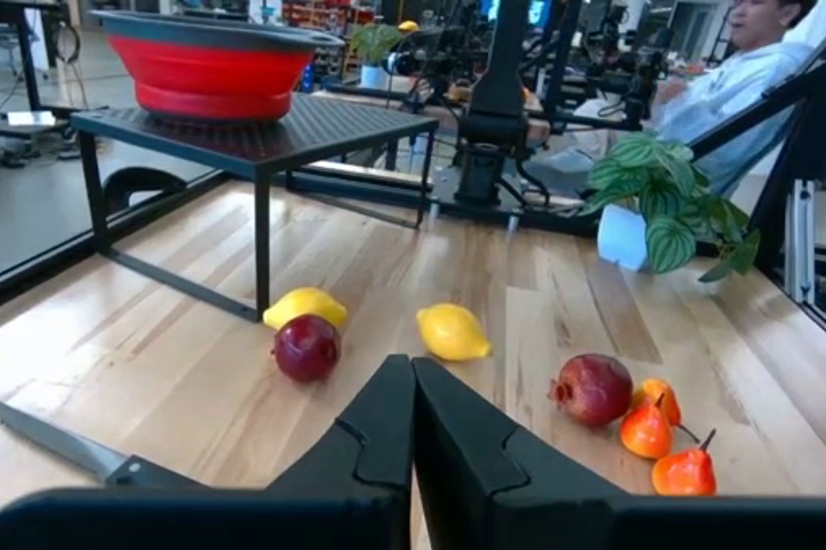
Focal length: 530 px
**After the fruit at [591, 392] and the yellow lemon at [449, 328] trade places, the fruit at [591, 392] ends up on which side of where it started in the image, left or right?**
left

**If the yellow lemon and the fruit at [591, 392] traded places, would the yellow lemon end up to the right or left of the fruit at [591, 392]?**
right

